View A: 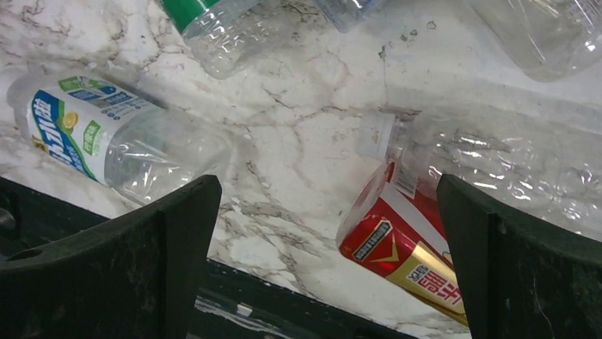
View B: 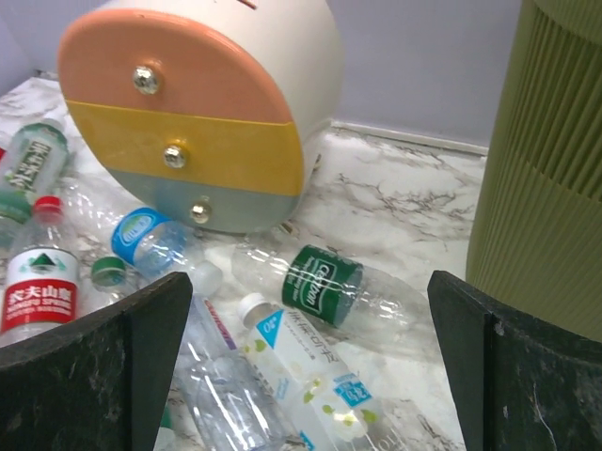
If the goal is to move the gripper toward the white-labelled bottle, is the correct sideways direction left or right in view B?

Left

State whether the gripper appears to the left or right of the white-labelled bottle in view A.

Right

